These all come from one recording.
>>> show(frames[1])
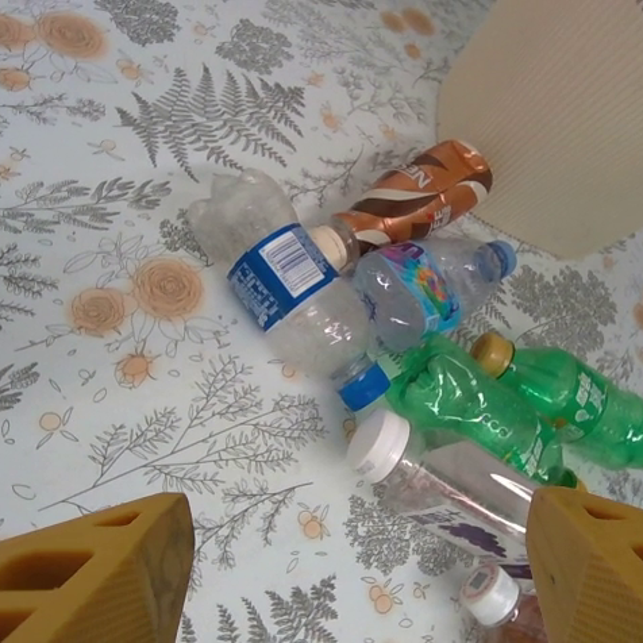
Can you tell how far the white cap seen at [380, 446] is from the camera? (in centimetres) It's roughly 28.5 cm from the lens.
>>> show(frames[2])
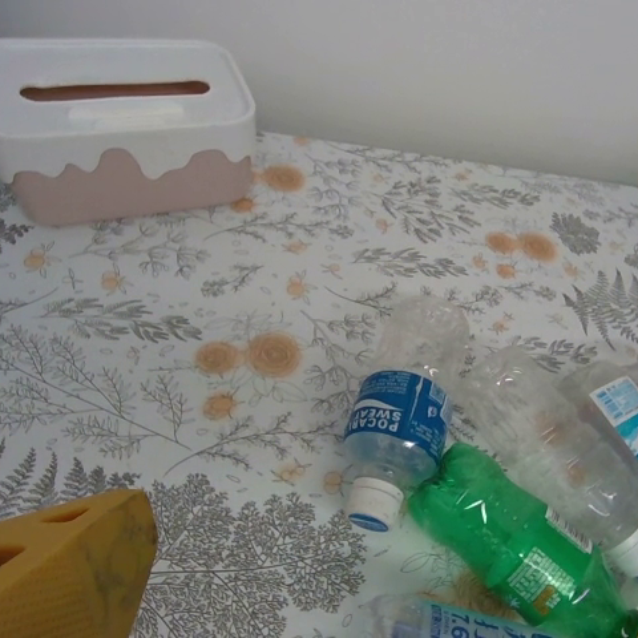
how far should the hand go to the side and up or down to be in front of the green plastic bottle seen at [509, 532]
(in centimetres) Adjust 6.1 cm right and 16.5 cm down.
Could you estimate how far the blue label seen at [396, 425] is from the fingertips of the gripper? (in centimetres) Distance is 21.9 cm.
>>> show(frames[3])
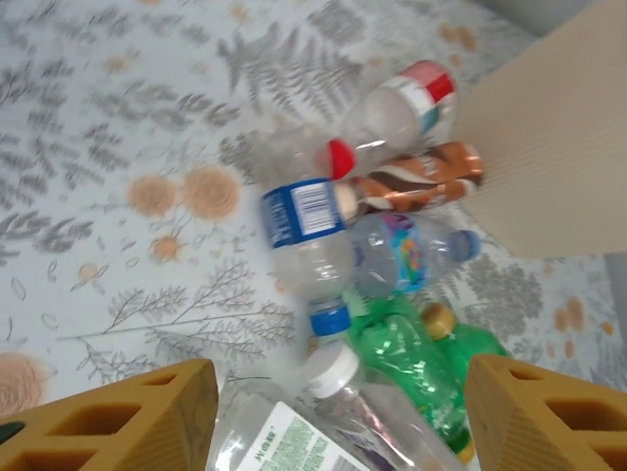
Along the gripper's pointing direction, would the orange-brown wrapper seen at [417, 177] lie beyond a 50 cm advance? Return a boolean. False
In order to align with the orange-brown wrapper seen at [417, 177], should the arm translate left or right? Should be right.
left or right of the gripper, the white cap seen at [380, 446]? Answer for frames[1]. It's right for the white cap seen at [380, 446].
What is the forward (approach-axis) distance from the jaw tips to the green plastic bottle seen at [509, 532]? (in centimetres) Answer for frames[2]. About 14.8 cm.
